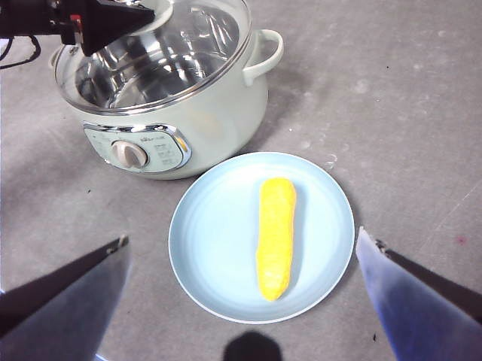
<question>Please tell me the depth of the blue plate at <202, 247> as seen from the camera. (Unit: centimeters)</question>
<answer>37.8 cm.</answer>
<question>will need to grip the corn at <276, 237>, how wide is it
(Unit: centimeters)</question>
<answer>3.5 cm.</answer>
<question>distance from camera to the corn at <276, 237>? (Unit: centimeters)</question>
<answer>33.8 cm.</answer>
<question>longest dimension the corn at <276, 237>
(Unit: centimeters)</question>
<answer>12.8 cm.</answer>
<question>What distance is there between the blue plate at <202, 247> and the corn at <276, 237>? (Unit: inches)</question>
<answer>3.5 in.</answer>
